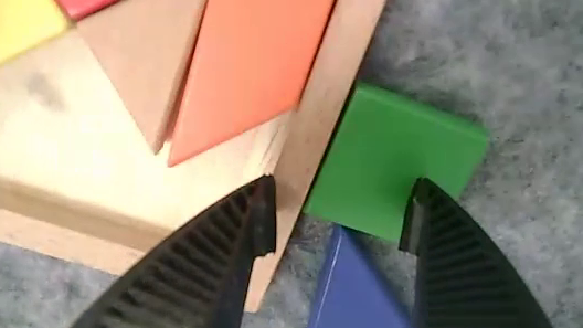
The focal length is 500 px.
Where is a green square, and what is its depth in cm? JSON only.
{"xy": [399, 152], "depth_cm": 11.8}
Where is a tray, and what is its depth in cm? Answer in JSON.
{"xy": [361, 60], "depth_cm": 11.0}
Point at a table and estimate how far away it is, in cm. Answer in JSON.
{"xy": [548, 16], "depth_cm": 11.6}
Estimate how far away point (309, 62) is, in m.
0.11
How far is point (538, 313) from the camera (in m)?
0.08
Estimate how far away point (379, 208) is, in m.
0.12
